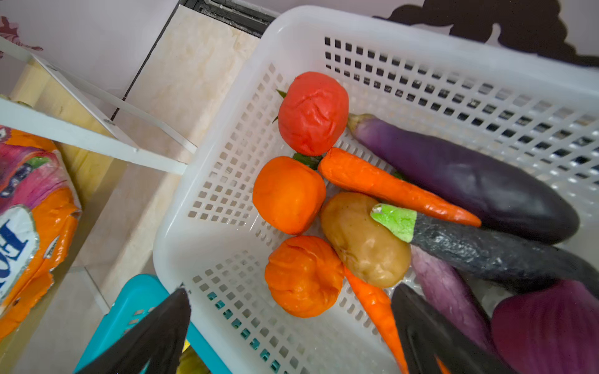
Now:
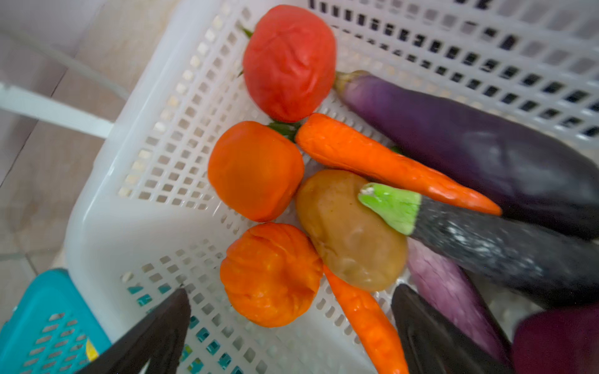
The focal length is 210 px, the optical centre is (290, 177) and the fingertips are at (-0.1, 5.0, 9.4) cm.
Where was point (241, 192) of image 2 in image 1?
[278, 211]
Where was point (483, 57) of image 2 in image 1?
[466, 101]
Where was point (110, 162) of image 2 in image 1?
[186, 191]
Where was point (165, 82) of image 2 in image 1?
[225, 133]
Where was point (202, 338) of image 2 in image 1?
[255, 325]
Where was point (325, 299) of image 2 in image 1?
[346, 298]
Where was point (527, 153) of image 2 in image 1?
[495, 180]
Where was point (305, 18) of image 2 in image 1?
[325, 84]
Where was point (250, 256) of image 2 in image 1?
[290, 260]
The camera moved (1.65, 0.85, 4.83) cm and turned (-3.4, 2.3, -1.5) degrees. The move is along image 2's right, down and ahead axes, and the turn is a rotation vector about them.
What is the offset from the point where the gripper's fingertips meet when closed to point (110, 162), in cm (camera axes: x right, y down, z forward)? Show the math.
Match in image 1: (186, 191)
Lens distortion: small
Without the rotation = (186, 191) rotated by (3.4, -2.3, 1.5) degrees = (175, 176)
Disparity in x = 175 - 110 = 65 px
Pixels from centre = 175 - 290 = -115 px
Depth = (focal length * move right - pixels from centre * move ahead) / disparity = (210 * 1.65 - (-115) * 4.83) / 65 = (346.5 - (-555.45)) / 65 = 901.95 / 65 = 13.9 cm
Right of the camera = (x - centre x) * depth / focal length = (110 - 290) * 13.9 / 210 = -11.9 cm
Down from the camera = (y - centre y) * depth / focal length = (162 - 177) * 13.9 / 210 = -1.0 cm
Offset = (right, down, depth) - fingertips = (-11.9, -1.0, 13.9) - (-0.1, 5.0, 9.4) = (-11.8, -6.0, 4.5) cm
Would the fingertips close on that exact spot? no
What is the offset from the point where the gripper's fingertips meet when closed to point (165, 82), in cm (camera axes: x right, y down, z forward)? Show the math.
Match in image 1: (225, 133)
Lens distortion: small
Without the rotation = (225, 133) rotated by (3.4, -2.3, 1.5) degrees = (216, 117)
Disparity in x = 216 - 165 = 51 px
Pixels from centre = 216 - 290 = -74 px
Depth = (focal length * move right - pixels from centre * move ahead) / disparity = (210 * 1.65 - (-74) * 4.83) / 51 = (346.5 - (-357.42)) / 51 = 703.92 / 51 = 13.8 cm
Right of the camera: about -8.2 cm
Down from the camera: about -5.9 cm
Offset = (right, down, depth) - fingertips = (-8.2, -5.9, 13.8) - (-0.1, 5.0, 9.4) = (-8.1, -10.9, 4.4) cm
Would the fingertips close on that exact spot? no
